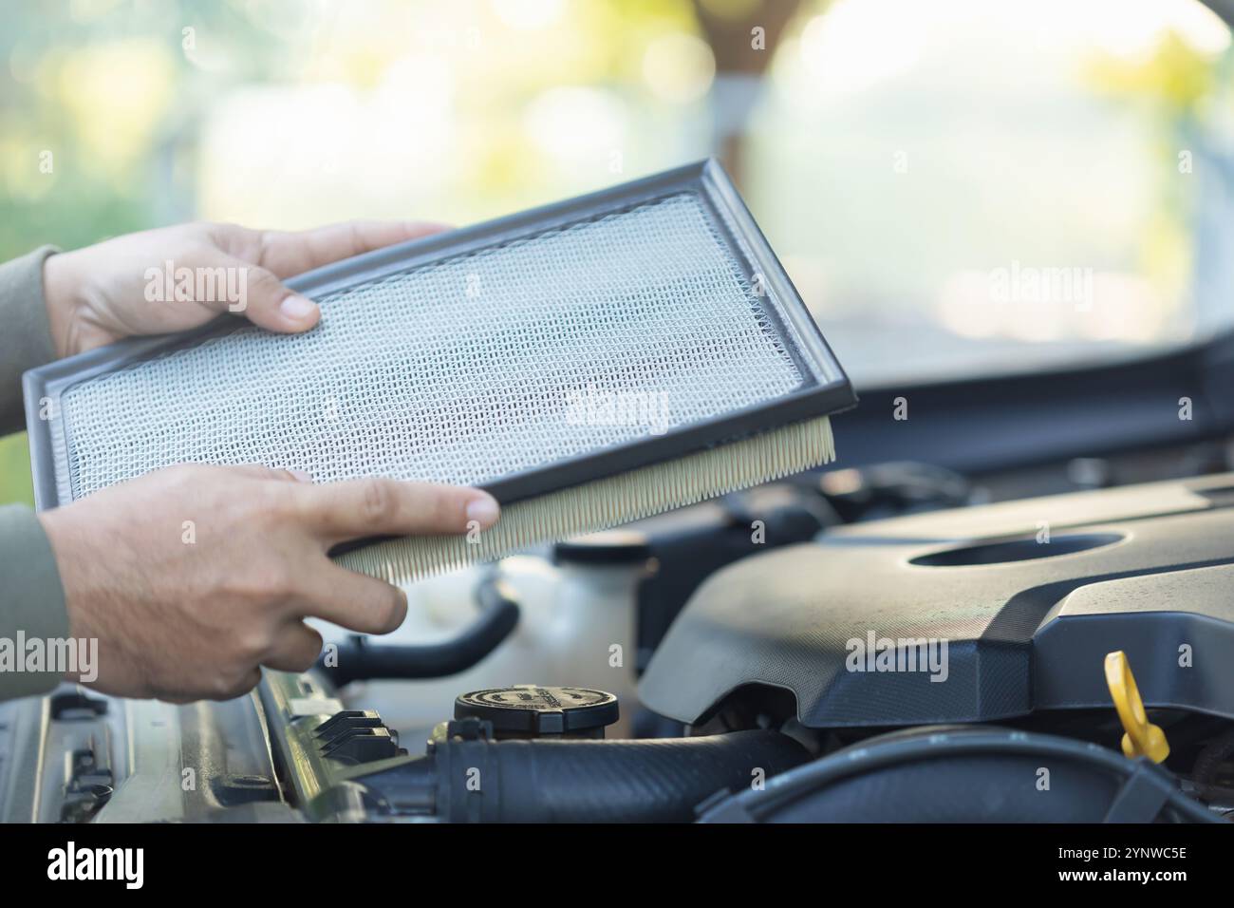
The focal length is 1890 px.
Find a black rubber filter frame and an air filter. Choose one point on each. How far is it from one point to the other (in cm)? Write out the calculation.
Black rubber filter frame: at (473, 239), depth ≈ 72.3 cm
Air filter: at (488, 372), depth ≈ 66.8 cm
Difference in the image plane ≈ 5.4 cm
Depth difference = 72.3 - 66.8 = 5.5 cm
Distance = √(difference in the image plane² + depth difference²) = √(5.4² + 5.5²) = 7.7 cm
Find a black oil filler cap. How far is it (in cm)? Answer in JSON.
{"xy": [541, 710], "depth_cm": 64.5}
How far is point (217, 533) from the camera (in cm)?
61.0
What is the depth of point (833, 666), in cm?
64.5
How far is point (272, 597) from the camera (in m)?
0.617
